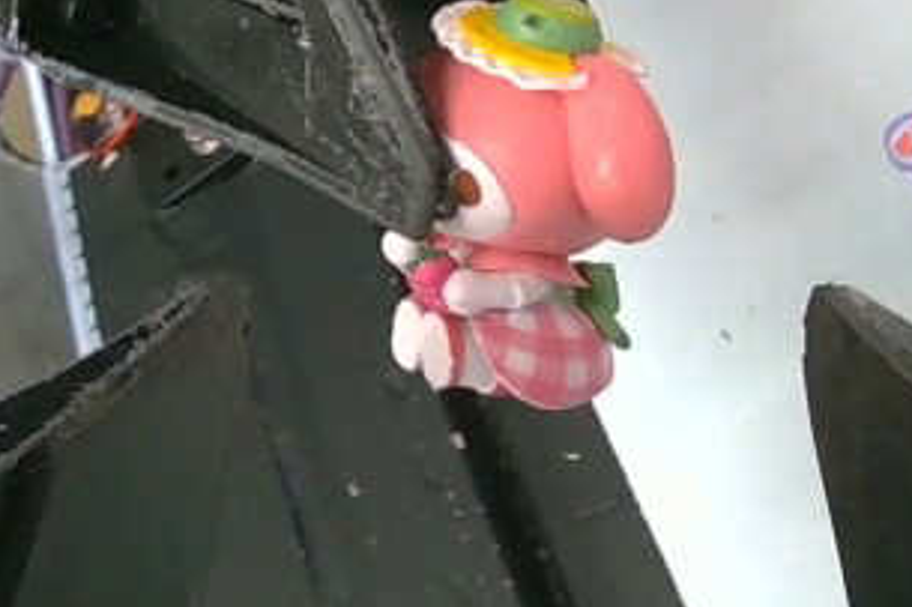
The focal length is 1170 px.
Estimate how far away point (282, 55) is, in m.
0.174
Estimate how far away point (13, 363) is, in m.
0.449
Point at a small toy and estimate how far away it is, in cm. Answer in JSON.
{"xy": [551, 124], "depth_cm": 16.2}
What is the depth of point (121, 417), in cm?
10.2
